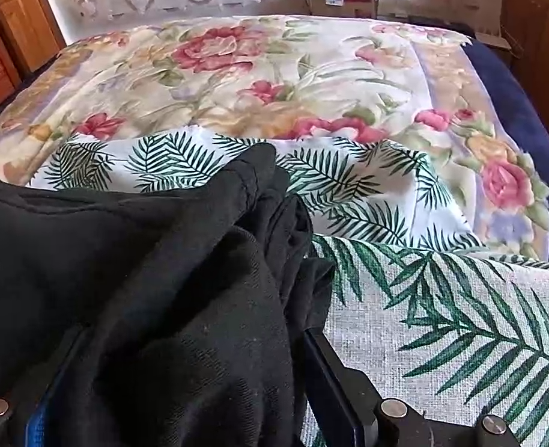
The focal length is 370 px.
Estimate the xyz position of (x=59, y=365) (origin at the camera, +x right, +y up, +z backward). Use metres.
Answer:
(-0.053, -0.036, -0.078)

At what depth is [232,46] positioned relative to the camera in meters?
0.885

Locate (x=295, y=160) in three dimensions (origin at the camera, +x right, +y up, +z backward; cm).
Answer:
(3.1, 8.9, -53.3)

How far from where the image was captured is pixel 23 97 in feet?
2.577

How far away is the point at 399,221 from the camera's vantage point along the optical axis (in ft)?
1.352

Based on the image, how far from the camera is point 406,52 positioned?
2.726 feet

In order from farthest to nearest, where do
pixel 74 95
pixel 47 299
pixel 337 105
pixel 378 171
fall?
1. pixel 74 95
2. pixel 337 105
3. pixel 378 171
4. pixel 47 299

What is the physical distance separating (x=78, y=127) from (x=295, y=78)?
1.532ft

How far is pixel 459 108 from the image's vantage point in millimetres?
662

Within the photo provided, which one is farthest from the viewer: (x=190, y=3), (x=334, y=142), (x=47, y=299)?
(x=190, y=3)

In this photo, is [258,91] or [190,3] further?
[190,3]

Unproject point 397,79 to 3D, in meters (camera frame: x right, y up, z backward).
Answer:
(0.277, 0.307, -0.737)

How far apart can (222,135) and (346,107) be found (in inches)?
9.42

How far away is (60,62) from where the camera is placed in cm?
91.3

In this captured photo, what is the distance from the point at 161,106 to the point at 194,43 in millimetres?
343

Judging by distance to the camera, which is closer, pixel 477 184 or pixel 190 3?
pixel 477 184

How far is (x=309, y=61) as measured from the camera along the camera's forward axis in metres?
0.801

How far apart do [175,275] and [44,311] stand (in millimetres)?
65

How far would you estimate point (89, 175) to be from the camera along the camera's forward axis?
510 mm

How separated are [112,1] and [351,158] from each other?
173.3cm

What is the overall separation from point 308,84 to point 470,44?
60.3cm

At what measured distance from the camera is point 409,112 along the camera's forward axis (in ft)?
2.126

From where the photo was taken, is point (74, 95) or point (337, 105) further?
point (74, 95)
